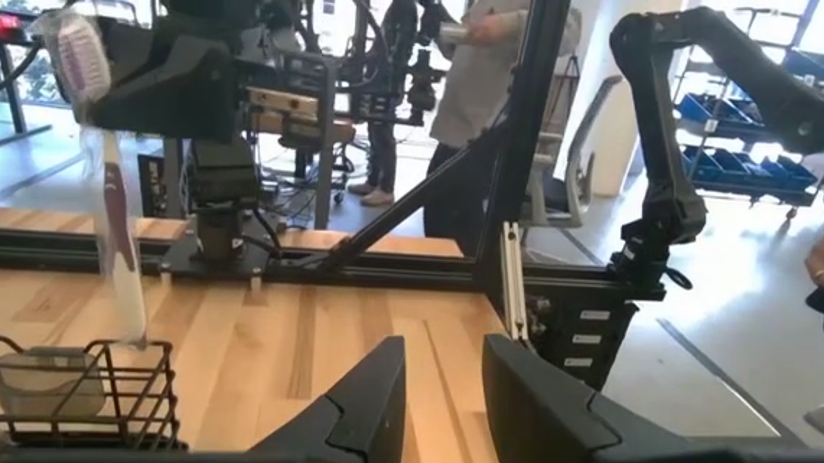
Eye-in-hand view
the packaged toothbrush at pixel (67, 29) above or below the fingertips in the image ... Above
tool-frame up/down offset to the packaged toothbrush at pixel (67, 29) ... Up 0.08 m
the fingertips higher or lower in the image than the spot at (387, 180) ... Lower
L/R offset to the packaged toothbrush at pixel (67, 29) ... Left 0.16 m
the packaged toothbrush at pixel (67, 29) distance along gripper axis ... 0.13 m
